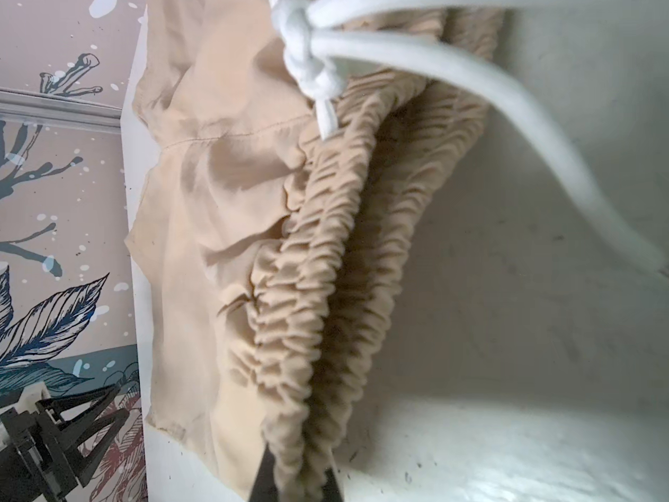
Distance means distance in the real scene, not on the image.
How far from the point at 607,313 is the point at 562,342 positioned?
13 millimetres

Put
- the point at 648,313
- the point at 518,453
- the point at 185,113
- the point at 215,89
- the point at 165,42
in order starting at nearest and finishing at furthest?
the point at 648,313
the point at 518,453
the point at 215,89
the point at 185,113
the point at 165,42

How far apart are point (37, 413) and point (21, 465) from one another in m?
0.045

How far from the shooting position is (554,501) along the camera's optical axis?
10.6 centimetres

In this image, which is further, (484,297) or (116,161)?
(116,161)

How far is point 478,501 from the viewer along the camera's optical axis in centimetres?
12.4

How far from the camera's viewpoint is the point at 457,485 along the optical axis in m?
0.130

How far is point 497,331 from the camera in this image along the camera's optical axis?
0.116m

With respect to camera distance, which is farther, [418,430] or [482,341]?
[418,430]

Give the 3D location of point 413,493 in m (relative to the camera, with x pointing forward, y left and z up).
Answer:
(0.144, -0.030, -0.088)

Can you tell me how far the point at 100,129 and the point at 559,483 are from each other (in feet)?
2.943

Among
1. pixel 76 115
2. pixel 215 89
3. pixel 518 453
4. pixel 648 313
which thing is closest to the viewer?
pixel 648 313

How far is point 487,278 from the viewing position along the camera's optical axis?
118 mm

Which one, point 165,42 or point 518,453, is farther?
point 165,42

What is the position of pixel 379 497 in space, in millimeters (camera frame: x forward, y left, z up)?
(159, -18, -100)

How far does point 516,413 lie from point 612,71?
88 mm

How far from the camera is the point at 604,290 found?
96mm

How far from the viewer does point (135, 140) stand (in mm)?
582

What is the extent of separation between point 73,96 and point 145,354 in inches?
20.05

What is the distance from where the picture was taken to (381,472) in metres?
0.157

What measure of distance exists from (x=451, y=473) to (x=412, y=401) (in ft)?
0.080

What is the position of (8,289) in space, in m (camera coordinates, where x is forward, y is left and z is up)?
(0.583, 0.591, -0.065)

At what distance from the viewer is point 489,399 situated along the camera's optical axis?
12.0 cm
